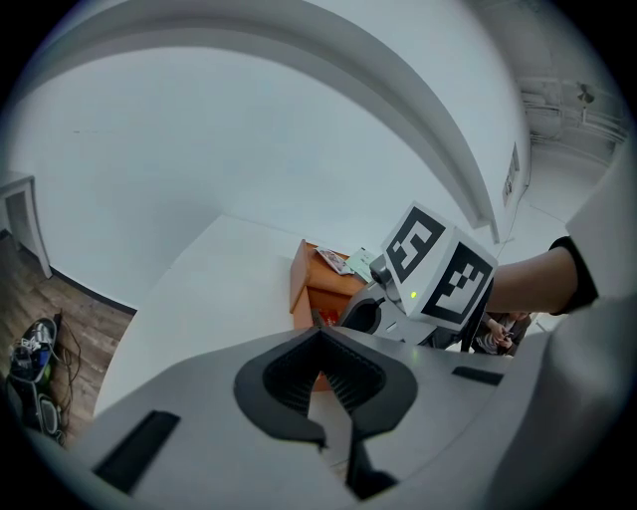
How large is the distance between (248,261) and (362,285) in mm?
247

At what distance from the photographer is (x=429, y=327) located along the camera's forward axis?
0.089m

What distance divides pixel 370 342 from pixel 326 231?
56.8 centimetres

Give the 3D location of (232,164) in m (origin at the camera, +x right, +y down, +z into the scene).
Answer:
(-0.283, -0.296, 0.410)

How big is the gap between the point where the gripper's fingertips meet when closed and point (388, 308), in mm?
64

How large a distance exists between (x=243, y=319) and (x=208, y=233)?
268 mm

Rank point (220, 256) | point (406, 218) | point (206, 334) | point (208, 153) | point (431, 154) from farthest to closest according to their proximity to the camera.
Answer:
point (431, 154) → point (208, 153) → point (220, 256) → point (206, 334) → point (406, 218)

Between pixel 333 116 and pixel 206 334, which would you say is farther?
pixel 333 116

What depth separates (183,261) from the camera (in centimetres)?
21.8

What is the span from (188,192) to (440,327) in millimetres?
675

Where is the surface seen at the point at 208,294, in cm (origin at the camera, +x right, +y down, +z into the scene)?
(-16.7, 6.0, 19.4)

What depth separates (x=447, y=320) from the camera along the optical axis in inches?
3.13

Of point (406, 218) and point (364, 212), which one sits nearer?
point (406, 218)

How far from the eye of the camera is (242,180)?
444 millimetres

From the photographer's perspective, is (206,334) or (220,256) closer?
(206,334)

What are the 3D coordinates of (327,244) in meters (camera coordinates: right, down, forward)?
(0.039, -0.045, 0.642)

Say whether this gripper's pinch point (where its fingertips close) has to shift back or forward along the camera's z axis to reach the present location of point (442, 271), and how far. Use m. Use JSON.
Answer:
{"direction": "back", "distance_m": 0.038}

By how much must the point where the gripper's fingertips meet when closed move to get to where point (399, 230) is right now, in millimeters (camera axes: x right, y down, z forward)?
(66, -76, 17)

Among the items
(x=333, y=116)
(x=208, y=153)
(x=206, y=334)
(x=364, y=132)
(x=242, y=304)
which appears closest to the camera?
(x=206, y=334)

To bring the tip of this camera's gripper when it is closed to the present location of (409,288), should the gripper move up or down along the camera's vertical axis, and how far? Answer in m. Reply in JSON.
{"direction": "up", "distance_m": 0.031}

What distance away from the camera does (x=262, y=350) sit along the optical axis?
6.6 centimetres

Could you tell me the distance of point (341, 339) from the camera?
3.45 inches

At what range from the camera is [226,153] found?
1.268 feet

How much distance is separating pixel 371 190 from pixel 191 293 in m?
0.674

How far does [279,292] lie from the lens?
27.6 centimetres

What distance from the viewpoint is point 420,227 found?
98 millimetres

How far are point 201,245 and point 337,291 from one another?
0.302 metres
